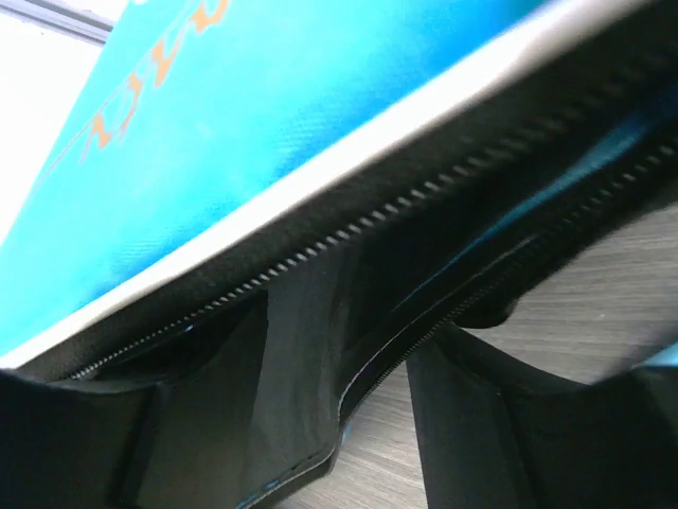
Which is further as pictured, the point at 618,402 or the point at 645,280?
the point at 645,280

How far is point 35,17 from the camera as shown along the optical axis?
519 mm

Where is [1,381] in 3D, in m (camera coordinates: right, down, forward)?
(-0.032, 0.012, 0.039)

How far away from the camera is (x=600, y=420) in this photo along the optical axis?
43 millimetres

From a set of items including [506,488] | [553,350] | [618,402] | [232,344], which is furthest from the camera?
[553,350]

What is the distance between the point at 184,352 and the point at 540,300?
8.16 inches

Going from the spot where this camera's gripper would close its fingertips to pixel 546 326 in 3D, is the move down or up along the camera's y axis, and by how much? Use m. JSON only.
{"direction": "down", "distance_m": 0.022}

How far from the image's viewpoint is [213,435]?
90mm

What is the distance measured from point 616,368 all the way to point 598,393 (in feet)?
0.67

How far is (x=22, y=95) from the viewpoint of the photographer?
1.673 feet

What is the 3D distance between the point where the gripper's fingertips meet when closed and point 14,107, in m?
0.57

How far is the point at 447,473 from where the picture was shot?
0.09 meters

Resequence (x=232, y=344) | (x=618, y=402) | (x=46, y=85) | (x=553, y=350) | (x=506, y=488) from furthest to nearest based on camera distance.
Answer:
1. (x=46, y=85)
2. (x=553, y=350)
3. (x=232, y=344)
4. (x=506, y=488)
5. (x=618, y=402)

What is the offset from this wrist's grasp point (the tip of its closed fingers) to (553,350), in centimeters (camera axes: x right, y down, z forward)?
(12.1, 3.5, 7.9)

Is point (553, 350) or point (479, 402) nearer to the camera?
point (479, 402)

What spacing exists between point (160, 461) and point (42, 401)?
29mm

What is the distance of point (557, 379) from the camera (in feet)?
0.26

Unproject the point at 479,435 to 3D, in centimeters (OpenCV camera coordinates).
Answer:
(2.4, 3.1, 7.0)

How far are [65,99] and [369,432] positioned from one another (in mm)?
561

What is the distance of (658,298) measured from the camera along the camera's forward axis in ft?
0.64

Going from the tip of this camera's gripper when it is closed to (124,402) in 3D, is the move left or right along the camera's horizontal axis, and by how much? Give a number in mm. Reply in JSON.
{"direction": "left", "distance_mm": 25}

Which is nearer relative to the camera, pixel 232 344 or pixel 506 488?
pixel 506 488

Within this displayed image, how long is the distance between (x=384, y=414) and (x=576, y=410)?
29.0 centimetres

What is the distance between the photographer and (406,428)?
0.30 m

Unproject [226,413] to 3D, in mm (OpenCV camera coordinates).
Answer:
(-28, 39, 100)

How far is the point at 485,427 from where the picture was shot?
0.07 meters

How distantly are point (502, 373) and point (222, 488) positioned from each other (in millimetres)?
71
